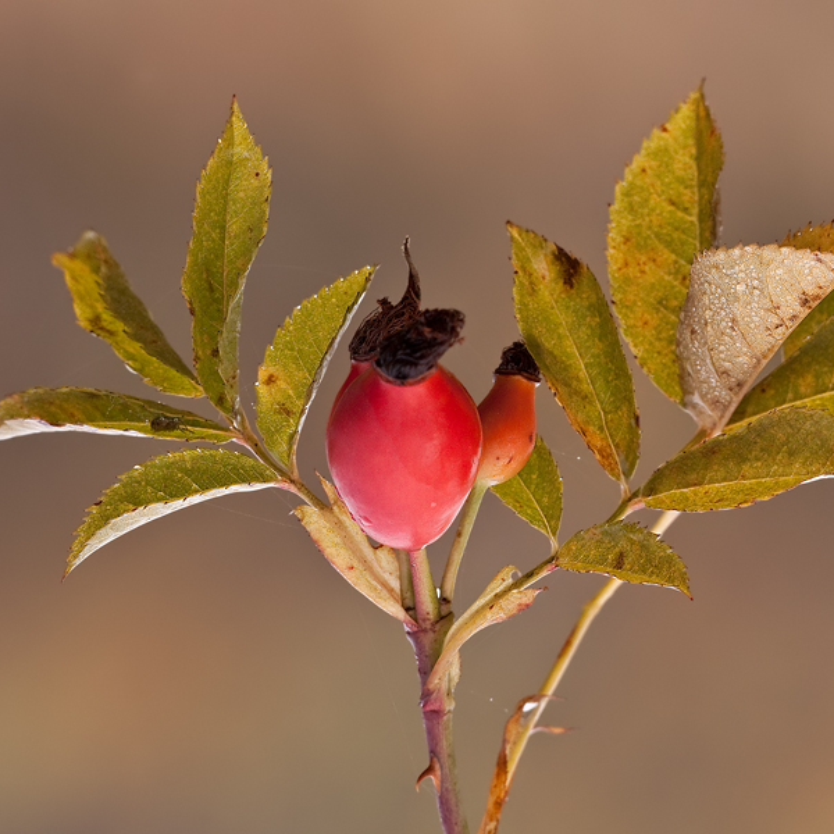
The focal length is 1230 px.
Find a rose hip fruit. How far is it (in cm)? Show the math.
Location: (405, 435)
Edge pixels: (394, 546), (424, 310)
Size in the image = sqrt((424 - 394)^2 + (546 - 310)^2) = 238 px
Physical size ≈ 1.9 cm
Depth = focal length * physical size / size in the image = 1230 * 1.9 / 238 = 9.8 cm
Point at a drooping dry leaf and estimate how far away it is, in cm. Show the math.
Location: (748, 319)
Edge pixels: (684, 405), (806, 249)
Size in the image = sqrt((806 - 684)^2 + (405 - 249)^2) = 198 px
Physical size ≈ 1.7 cm
Depth = focal length * physical size / size in the image = 1230 * 1.7 / 198 = 10.6 cm
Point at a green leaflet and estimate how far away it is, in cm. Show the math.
Location: (663, 234)
Edge pixels: (644, 370), (694, 92)
Size in the image = sqrt((694 - 644)^2 + (370 - 92)^2) = 282 px
Physical size ≈ 2.6 cm
Depth = focal length * physical size / size in the image = 1230 * 2.6 / 282 = 11.3 cm
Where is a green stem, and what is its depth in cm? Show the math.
Location: (462, 540)
Edge pixels: (444, 598), (478, 484)
Size in the image = sqrt((478 - 444)^2 + (598 - 484)^2) = 119 px
Physical size ≈ 1.0 cm
Depth = focal length * physical size / size in the image = 1230 * 1.0 / 119 = 10.3 cm
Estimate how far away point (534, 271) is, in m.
0.11
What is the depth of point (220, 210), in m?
0.11
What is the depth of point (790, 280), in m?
0.10
